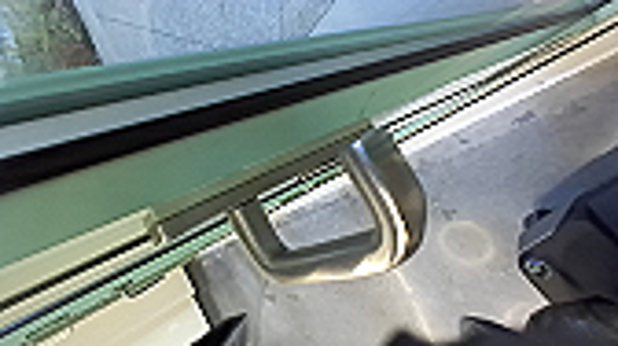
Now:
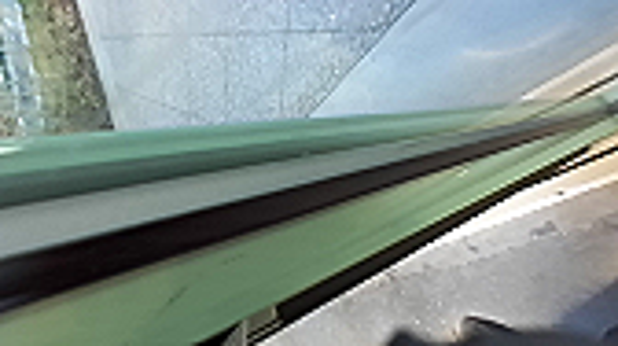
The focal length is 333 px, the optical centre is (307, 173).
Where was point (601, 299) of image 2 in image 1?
[564, 170]
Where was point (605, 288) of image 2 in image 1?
[571, 161]
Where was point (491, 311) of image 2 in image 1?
[476, 191]
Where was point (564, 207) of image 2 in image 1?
[542, 96]
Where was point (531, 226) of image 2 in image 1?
[513, 116]
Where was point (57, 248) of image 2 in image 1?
on the gripper
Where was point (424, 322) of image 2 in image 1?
hidden
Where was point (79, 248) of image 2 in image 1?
on the gripper
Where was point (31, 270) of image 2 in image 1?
on the gripper
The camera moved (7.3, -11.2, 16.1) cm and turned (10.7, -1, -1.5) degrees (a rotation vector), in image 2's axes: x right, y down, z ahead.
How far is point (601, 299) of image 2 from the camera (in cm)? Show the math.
Match in image 1: (564, 170)
Lens distortion: small
Without the rotation = (564, 170) rotated by (-10.7, 1, 1.5) degrees = (577, 240)
Disparity in y = 240 - 299 = -59 px
Pixels from centre = 240 - 173 = 67 px
Depth = (focal length × move down - pixels from centre × move ahead) / disparity = (333 × (-11.2) - 67 × 16.1) / (-59) = (-3729.6 - 1078.7) / (-59) = -4808.3 / (-59) = 81.5 cm
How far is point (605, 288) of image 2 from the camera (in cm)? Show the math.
Match in image 1: (571, 161)
Lens distortion: small
Without the rotation = (571, 161) rotated by (-10.7, 1, 1.5) degrees = (584, 231)
Disparity in y = 231 - 288 = -57 px
Pixels from centre = 231 - 173 = 58 px
Depth = (focal length × move down - pixels from centre × move ahead) / disparity = (333 × (-11.2) - 58 × 16.1) / (-57) = (-3729.6 - 933.8) / (-57) = -4663.4 / (-57) = 81.8 cm
